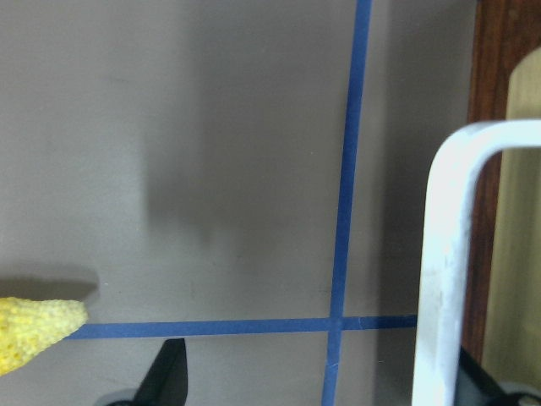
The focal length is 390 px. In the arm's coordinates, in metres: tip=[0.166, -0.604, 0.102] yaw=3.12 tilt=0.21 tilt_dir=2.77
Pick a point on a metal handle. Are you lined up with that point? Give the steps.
Metal handle: at (444, 254)
Spot straight below the gripper: (260, 262)
Gap right in the image ≈ 0.057 m
Gap up in the image ≈ 0.036 m
Image right, in the arm's axes = (cos(yaw), sin(yaw)) = (cos(3.12), sin(3.12)) = (-1.000, 0.022)
Image up, in the arm's axes = (-sin(yaw), cos(yaw)) = (-0.022, -1.000)
Move = gap right * image right + gap up * image up = 0.057 * (-1.000, 0.022) + 0.036 * (-0.022, -1.000) = (-0.058, -0.035) m
Target = tip + move = (0.166, -0.604) + (-0.058, -0.035) = (0.108, -0.639) m
Distance to move = sqrt((-0.058)^2 + (-0.035)^2) = 0.068 m
Lined up (within 0.02 m)? 0.068 >= 0.02, so no
